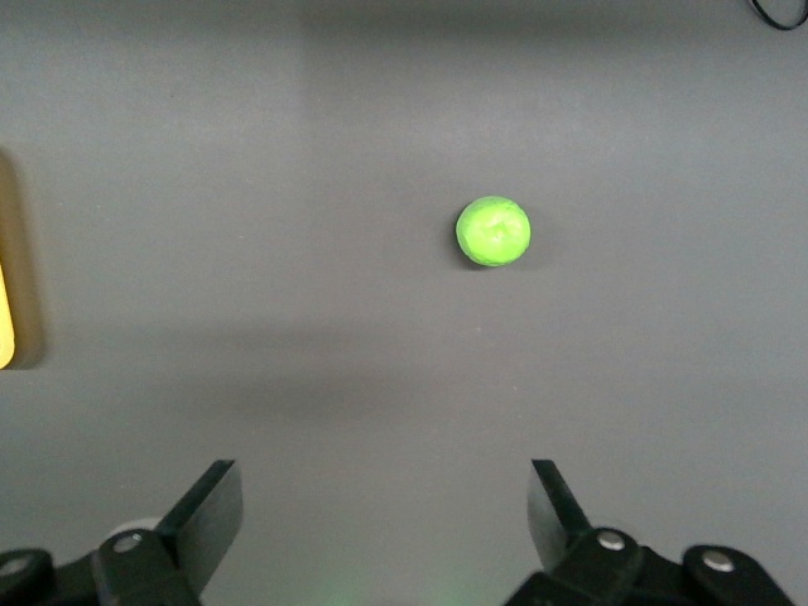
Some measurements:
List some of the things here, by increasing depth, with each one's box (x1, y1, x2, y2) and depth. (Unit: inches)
- green ball: [456, 196, 532, 266], 18.9 in
- yellow object: [0, 266, 14, 369], 21.7 in

